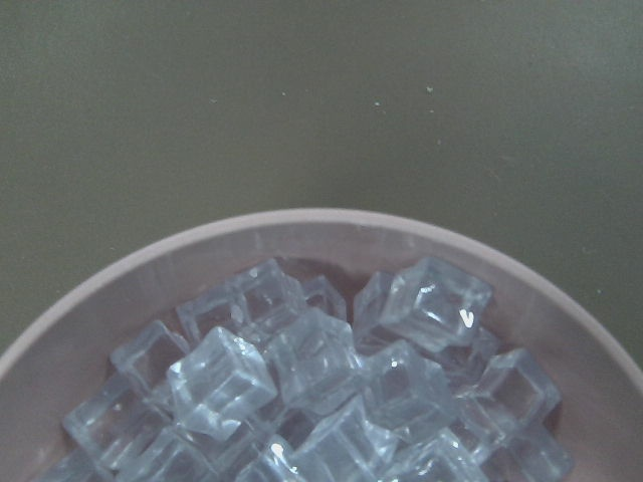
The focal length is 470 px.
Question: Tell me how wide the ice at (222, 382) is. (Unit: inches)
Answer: 1.2 in

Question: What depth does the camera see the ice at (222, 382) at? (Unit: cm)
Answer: 14.1 cm

